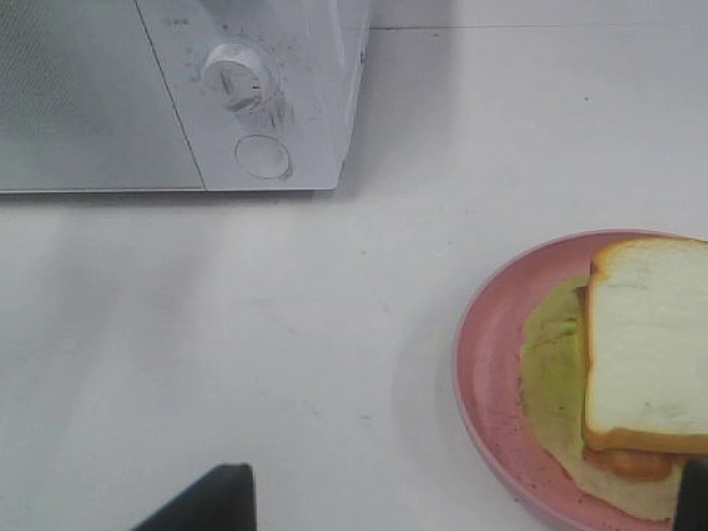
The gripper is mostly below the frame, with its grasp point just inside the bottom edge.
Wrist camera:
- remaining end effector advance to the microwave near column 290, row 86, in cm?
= 37.9
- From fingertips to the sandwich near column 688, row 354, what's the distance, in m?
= 0.284
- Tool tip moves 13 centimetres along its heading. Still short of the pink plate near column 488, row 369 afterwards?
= Yes
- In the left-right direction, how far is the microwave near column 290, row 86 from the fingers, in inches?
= left: 3.9
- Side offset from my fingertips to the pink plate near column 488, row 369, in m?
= right: 0.020
